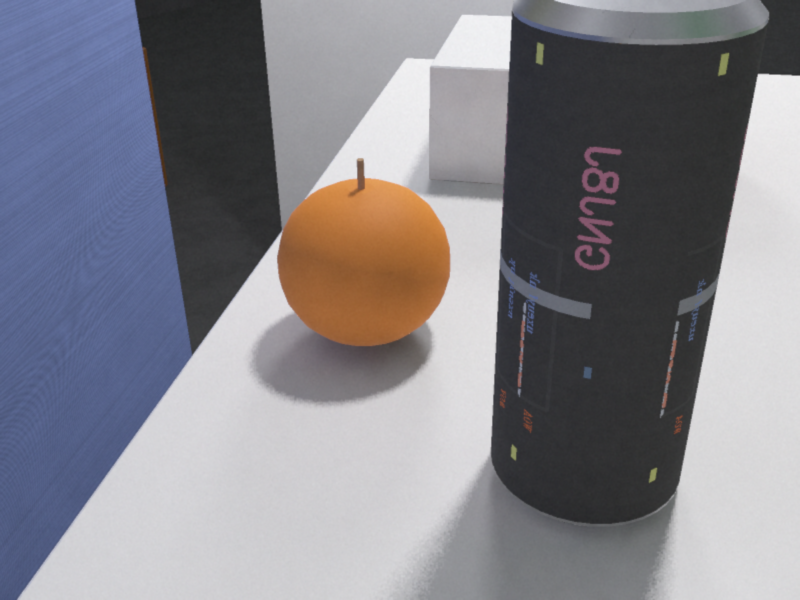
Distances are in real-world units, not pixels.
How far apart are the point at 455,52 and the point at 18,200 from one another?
0.28 m

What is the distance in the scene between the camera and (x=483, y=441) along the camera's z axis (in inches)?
10.62

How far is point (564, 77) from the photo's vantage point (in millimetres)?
179

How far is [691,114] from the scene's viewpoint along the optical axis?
177 mm

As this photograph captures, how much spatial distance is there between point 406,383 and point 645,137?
5.48 inches

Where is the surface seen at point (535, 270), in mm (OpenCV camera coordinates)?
(31, -7, 205)

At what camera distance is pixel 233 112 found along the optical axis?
2767 mm

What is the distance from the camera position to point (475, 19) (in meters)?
0.48

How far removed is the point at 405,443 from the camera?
0.884ft

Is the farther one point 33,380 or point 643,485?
point 33,380

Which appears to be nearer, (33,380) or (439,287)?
(439,287)

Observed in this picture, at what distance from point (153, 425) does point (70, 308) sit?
361 millimetres

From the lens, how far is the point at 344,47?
5.223 ft

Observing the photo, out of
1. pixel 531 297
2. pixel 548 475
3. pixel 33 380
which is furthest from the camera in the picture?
pixel 33 380

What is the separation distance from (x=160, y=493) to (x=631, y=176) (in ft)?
0.51

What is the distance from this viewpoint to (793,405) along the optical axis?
0.927ft

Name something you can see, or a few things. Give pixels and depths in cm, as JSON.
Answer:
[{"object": "can", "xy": [613, 242], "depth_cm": 19.1}]

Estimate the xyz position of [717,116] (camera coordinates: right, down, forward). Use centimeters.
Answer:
(6.4, -3.7, 18.0)
